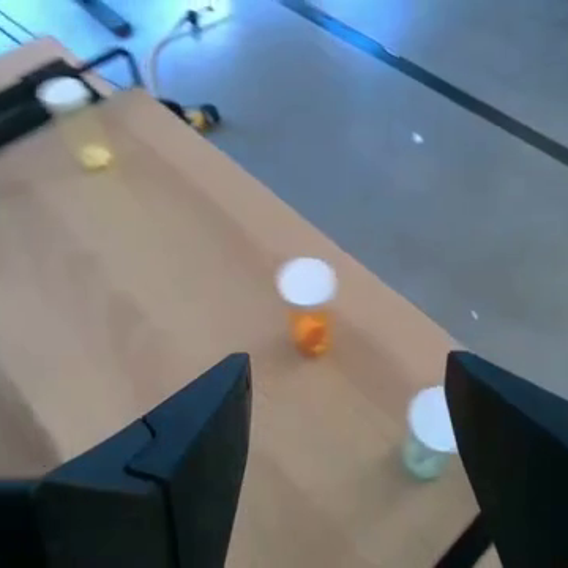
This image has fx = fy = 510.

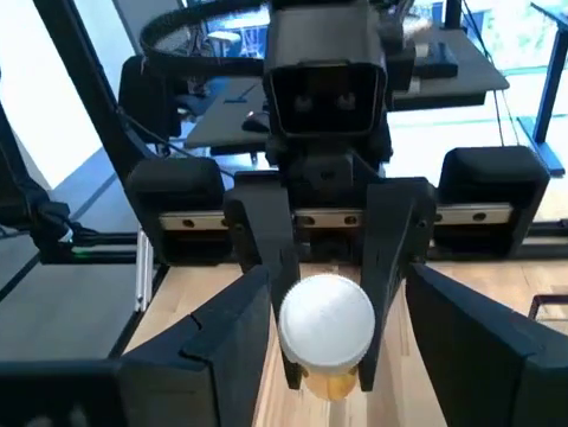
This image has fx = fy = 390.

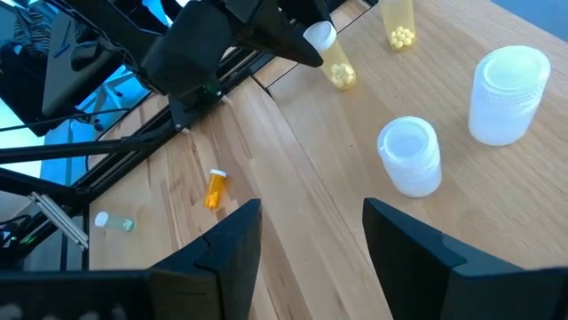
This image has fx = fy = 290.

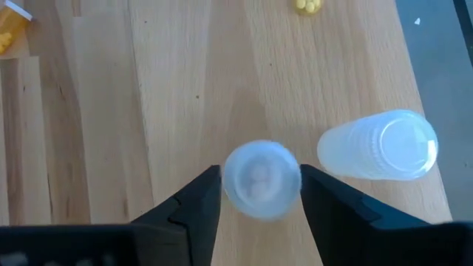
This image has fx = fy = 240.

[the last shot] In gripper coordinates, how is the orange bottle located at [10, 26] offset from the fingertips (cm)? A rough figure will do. Left by 29 cm, up by 8 cm, forward by 22 cm
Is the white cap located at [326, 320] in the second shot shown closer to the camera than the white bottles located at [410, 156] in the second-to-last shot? Yes
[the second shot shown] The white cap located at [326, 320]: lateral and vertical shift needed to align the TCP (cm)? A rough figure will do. Left by 1 cm, down by 1 cm
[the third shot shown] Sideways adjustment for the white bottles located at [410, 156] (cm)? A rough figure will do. Right by 6 cm
